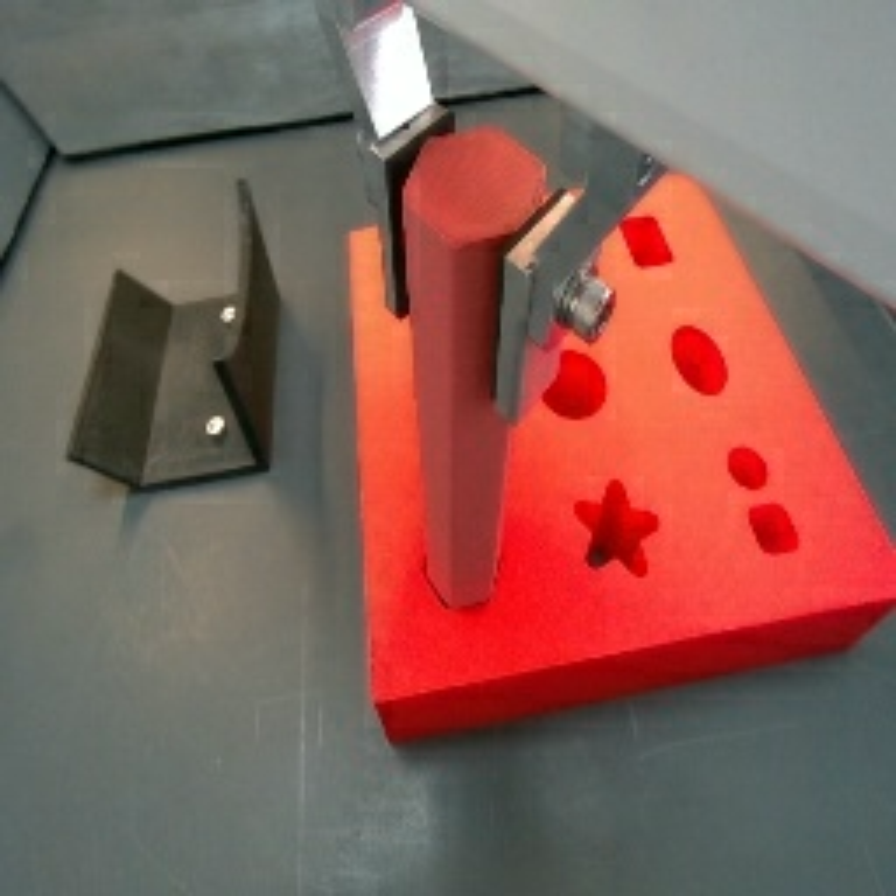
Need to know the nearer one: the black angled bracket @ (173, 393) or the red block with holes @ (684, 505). red block with holes
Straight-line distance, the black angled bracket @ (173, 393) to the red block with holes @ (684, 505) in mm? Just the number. 305
